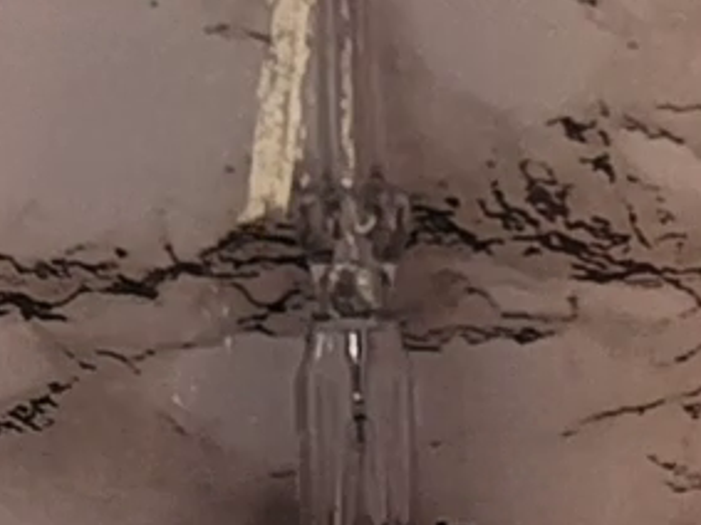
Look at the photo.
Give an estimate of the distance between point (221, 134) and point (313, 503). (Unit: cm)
They're about 4.7 centimeters apart.
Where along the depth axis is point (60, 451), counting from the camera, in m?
I'd say 0.101 meters.
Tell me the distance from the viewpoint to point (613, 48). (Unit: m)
It's roughly 0.106 meters from the lens.
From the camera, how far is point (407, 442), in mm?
Estimated at 103 millimeters.
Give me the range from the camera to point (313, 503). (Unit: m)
Around 0.102 meters.
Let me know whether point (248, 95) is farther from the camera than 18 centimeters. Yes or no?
no
